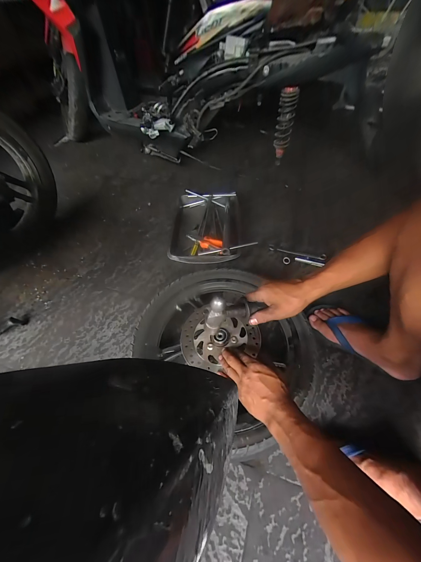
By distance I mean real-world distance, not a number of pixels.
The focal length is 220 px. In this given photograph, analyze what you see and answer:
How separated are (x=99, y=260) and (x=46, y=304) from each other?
0.687 feet

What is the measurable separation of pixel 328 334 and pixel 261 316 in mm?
259

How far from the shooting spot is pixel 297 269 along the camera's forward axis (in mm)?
721

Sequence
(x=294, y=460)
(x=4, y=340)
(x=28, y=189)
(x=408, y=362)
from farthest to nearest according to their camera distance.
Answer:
(x=28, y=189), (x=4, y=340), (x=408, y=362), (x=294, y=460)

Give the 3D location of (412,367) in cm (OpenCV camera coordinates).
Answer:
(41.3, 17.7, 45.9)

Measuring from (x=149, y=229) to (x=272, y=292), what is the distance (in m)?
0.618

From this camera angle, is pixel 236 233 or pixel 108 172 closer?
pixel 236 233

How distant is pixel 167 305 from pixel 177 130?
0.742 m

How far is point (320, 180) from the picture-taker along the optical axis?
3.039 feet

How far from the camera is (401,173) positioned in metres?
0.817

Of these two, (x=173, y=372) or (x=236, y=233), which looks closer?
(x=173, y=372)

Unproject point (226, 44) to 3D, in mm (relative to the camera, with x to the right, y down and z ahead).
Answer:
(63, -931, 884)

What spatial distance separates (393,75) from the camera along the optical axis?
0.685 meters

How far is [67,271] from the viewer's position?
2.564 feet

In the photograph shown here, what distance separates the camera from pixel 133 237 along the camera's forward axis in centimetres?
83.7

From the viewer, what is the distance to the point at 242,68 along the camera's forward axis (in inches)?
28.34

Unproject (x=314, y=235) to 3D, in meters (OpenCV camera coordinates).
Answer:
(0.367, -0.160, 0.792)

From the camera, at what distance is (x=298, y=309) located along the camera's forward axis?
0.412m

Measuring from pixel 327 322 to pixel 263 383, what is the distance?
0.293 meters

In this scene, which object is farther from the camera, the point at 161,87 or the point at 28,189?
the point at 161,87

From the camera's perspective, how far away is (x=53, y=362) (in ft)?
1.952

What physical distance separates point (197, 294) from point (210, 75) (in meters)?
0.757

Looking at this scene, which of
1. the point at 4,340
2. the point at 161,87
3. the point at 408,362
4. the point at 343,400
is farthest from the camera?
the point at 161,87
